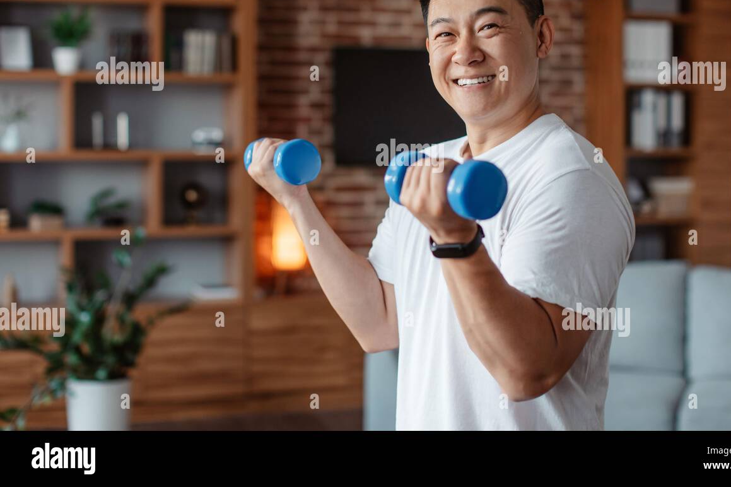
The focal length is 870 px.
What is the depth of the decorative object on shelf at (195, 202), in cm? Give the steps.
Endpoints: (193, 180), (193, 223)
Real size ≈ 18.0 cm
Apparent size = 223 - 180 = 43 px
Depth = focal length · real size / apparent size = 870 · 18.0 / 43 = 364.2 cm
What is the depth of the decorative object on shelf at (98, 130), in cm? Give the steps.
Endpoints: (97, 111), (98, 149)
Real size ≈ 15.8 cm
Apparent size = √((98 - 97)² + (149 - 111)²) = 38 px
Depth = focal length · real size / apparent size = 870 · 15.8 / 38 = 361.7 cm
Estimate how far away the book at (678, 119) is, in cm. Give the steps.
Endpoints: (677, 90), (677, 147)
Real size ≈ 26.9 cm
Apparent size = 147 - 90 = 57 px
Depth = focal length · real size / apparent size = 870 · 26.9 / 57 = 410.6 cm
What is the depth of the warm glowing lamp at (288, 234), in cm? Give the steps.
Endpoints: (279, 204), (279, 271)
Real size ≈ 28.0 cm
Apparent size = 271 - 204 = 67 px
Depth = focal length · real size / apparent size = 870 · 28.0 / 67 = 363.6 cm
